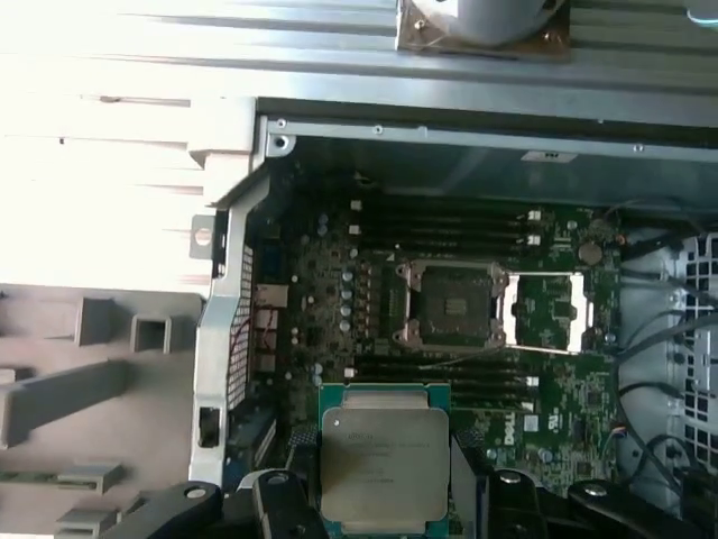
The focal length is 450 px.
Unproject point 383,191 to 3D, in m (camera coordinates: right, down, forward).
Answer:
(0.021, -0.071, 0.378)

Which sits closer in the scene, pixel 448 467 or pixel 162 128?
pixel 448 467

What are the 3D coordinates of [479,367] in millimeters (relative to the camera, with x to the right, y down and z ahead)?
(102, 78, 374)

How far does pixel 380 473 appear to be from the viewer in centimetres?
14.4

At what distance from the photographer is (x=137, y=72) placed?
0.399 meters

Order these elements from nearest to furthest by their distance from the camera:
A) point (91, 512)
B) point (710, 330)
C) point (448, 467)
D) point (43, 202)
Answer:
point (448, 467), point (710, 330), point (91, 512), point (43, 202)

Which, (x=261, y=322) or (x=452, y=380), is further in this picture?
(x=452, y=380)

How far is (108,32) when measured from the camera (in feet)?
1.315

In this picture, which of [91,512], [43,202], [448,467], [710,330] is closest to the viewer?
[448,467]

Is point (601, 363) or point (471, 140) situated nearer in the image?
point (471, 140)

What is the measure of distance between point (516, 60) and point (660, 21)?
144mm

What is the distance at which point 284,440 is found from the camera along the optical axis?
0.361 meters

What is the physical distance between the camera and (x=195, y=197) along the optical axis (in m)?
0.393

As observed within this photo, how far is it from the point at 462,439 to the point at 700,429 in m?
0.351

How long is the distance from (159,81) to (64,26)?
0.333ft

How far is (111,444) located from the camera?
37.2 centimetres

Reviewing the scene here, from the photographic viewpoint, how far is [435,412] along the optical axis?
0.146 meters

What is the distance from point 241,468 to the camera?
0.256 metres

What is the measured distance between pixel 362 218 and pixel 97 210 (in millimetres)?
236

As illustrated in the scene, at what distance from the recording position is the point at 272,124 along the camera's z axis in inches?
9.09

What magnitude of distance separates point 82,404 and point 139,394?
58 mm

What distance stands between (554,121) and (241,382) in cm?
26.1

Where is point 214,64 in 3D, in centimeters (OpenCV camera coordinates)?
(-13.1, -19.2, 40.2)
